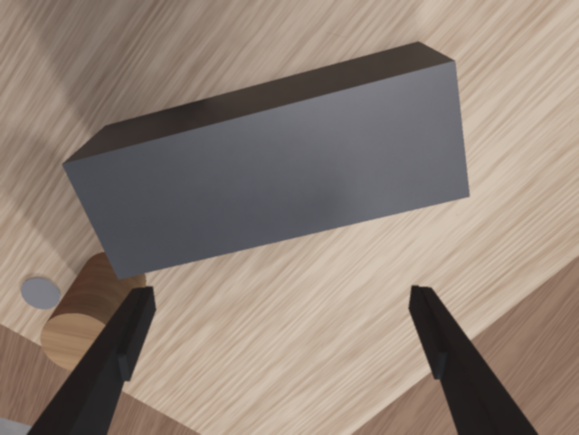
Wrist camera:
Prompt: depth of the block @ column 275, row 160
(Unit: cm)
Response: 19.4 centimetres

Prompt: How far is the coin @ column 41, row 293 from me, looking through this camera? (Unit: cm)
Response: 28.1 centimetres

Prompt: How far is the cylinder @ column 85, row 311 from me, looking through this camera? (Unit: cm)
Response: 22.5 centimetres

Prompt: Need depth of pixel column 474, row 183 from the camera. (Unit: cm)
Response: 25.7 centimetres

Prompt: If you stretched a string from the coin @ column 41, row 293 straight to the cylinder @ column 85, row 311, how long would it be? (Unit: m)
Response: 0.073 metres

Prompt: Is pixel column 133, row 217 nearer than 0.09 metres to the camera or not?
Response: No

